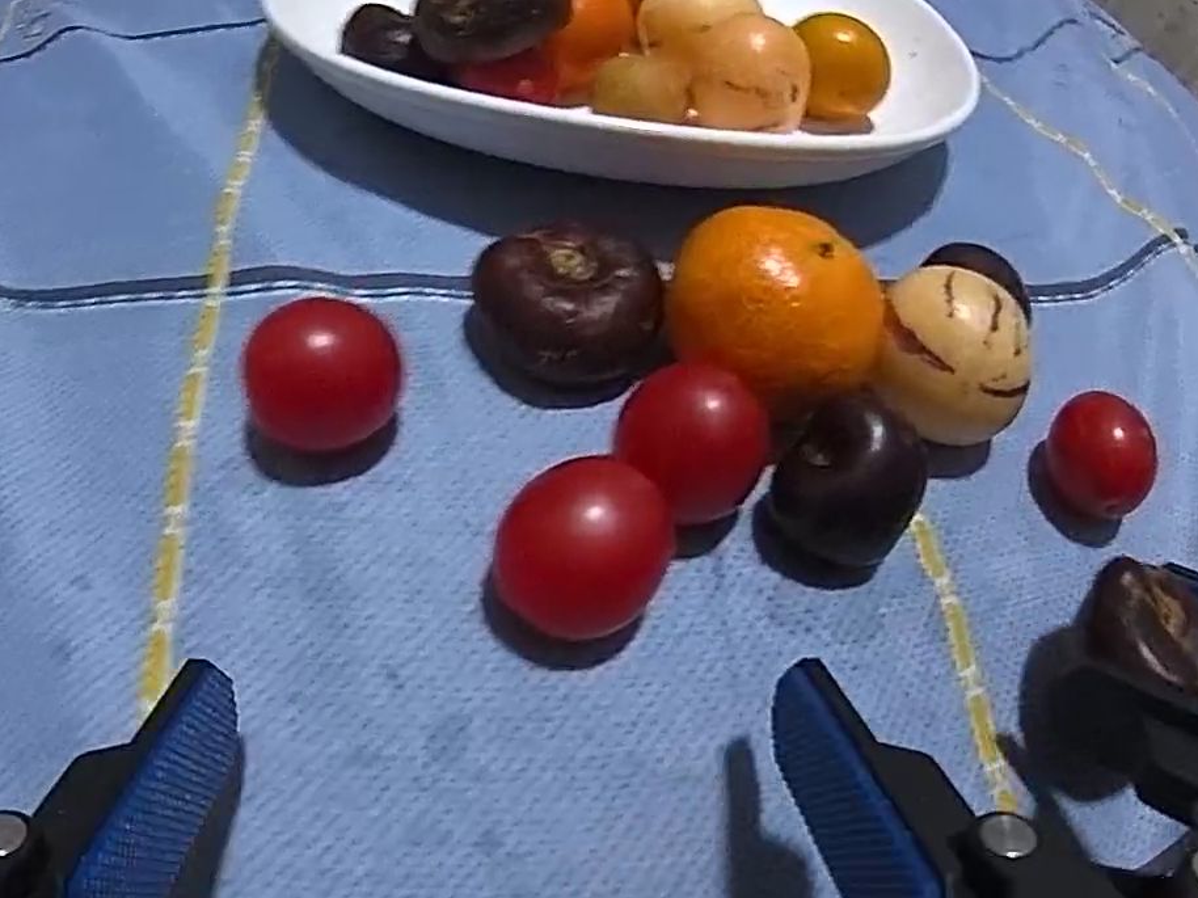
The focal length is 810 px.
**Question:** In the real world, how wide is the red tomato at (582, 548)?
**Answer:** The red tomato at (582, 548) measures 2.8 centimeters across.

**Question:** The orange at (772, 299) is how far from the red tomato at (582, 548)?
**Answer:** A straight line from the red tomato at (582, 548) to the orange at (772, 299) would be 6.1 centimeters long.

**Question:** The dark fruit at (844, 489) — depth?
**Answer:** In this image, the depth of the dark fruit at (844, 489) is roughly 13.7 centimeters.

